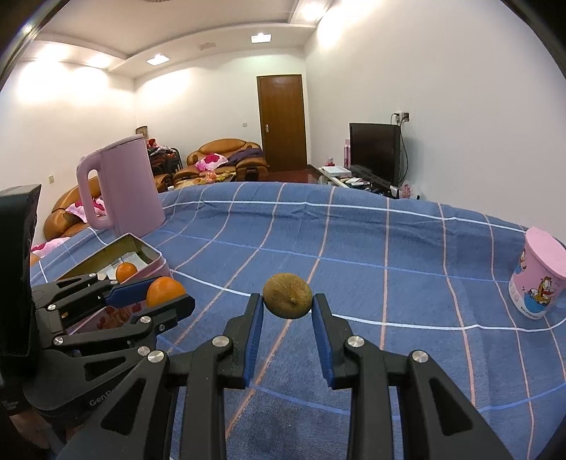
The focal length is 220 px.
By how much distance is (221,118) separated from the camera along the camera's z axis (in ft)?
11.69

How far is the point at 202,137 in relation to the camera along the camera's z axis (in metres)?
3.67

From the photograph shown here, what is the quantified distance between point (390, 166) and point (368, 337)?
1507 millimetres

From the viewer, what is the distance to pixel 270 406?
125 mm

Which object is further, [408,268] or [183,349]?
[408,268]

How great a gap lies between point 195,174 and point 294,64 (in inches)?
115.05

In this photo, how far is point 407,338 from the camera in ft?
0.53

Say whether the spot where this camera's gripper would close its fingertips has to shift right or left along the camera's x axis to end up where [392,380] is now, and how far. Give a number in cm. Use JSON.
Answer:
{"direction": "right", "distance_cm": 3.8}

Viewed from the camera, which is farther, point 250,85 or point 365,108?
point 250,85

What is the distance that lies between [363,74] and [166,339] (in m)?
2.37

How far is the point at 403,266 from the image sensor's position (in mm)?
250

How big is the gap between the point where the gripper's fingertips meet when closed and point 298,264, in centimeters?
14.9

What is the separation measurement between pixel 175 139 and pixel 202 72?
1.49 metres

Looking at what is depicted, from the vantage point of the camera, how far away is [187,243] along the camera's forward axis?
0.34 m

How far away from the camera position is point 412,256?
25.8 centimetres

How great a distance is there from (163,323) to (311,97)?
4.27m

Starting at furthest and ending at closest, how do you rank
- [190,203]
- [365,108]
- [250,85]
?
[250,85] > [365,108] > [190,203]

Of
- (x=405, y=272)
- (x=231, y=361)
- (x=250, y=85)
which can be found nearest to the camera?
(x=231, y=361)

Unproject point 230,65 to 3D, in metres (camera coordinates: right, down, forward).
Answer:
(-1.070, -3.449, 3.065)

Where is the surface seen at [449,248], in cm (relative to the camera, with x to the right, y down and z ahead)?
(22.8, 0.7, 24.1)

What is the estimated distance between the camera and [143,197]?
38.3cm

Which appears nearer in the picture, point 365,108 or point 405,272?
point 405,272

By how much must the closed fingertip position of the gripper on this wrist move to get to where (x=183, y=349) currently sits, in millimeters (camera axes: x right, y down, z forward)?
(-96, 62, 39)

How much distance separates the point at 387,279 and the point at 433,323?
8.1 centimetres

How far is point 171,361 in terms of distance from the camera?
0.216ft

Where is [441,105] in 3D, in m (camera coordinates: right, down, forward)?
(0.909, -0.800, 0.824)

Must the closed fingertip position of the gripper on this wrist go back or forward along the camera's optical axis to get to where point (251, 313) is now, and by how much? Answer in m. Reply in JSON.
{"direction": "back", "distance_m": 0.030}
